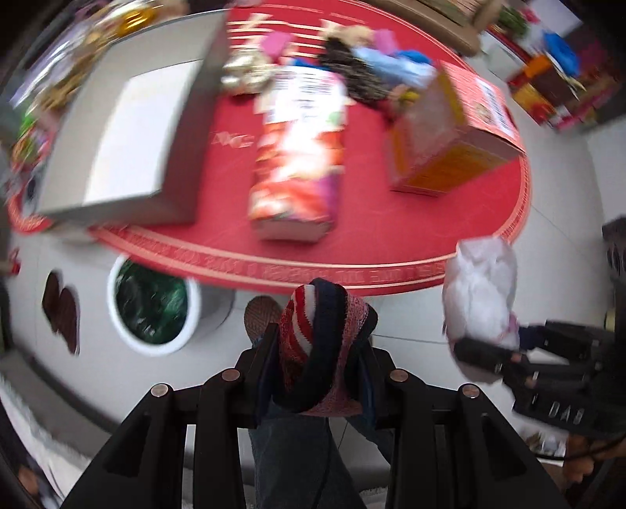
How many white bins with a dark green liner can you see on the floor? Just one.
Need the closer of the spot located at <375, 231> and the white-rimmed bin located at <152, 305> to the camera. the spot located at <375, 231>
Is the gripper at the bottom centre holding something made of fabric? Yes, it is holding a bundle of striped and dark fabric.
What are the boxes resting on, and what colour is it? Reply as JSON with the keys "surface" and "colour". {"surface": "table", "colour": "red"}
